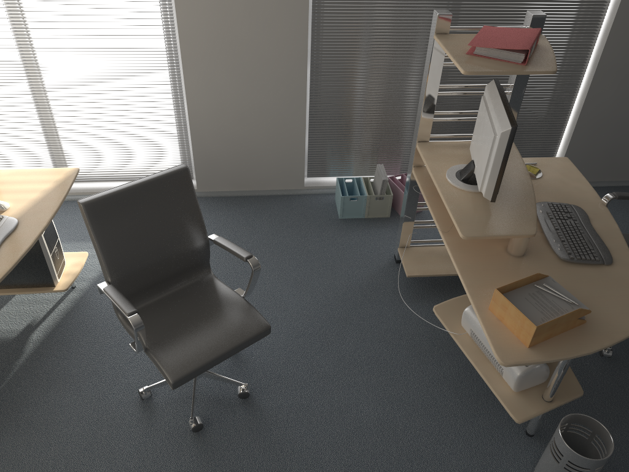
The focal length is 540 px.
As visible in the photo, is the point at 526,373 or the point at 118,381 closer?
the point at 526,373

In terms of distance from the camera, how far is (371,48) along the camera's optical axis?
3585mm

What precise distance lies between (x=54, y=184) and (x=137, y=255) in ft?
2.73

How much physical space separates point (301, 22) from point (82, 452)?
2651 mm

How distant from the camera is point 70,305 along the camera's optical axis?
124 inches

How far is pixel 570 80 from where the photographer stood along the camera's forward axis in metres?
3.87

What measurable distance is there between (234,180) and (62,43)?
141 centimetres

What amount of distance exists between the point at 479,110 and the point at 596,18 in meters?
1.63

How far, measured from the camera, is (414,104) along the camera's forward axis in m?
3.86

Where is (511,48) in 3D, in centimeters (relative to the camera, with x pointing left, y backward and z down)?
(-84, -232, -80)

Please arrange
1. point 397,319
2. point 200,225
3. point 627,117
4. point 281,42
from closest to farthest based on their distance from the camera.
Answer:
point 200,225 < point 397,319 < point 281,42 < point 627,117

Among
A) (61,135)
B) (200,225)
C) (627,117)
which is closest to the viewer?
(200,225)

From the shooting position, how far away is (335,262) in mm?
3528

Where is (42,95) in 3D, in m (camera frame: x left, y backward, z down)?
(1.78, -3.57, -0.92)

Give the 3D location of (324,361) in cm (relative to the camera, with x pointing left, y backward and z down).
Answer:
(-5, -290, 67)

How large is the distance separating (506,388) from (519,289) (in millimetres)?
536

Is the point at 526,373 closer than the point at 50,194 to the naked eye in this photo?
Yes

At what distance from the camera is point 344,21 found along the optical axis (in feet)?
11.3

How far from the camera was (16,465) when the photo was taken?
2.40m

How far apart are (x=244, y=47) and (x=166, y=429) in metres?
2.28

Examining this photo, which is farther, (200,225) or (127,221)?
(200,225)

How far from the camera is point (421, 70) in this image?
3.72m

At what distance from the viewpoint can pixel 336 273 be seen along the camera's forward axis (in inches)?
136
